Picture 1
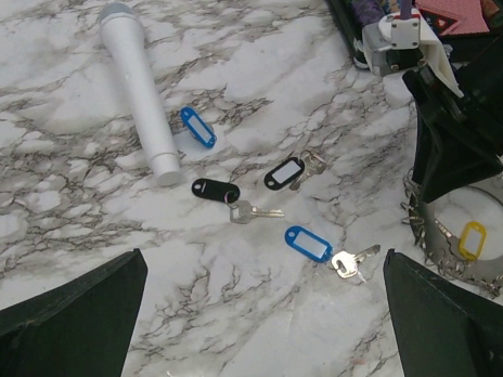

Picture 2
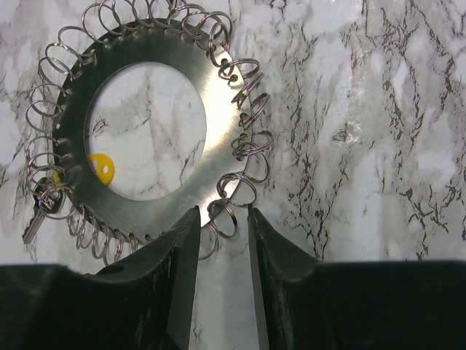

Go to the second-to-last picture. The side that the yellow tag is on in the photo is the right.
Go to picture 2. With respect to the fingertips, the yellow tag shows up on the left side of the frame.
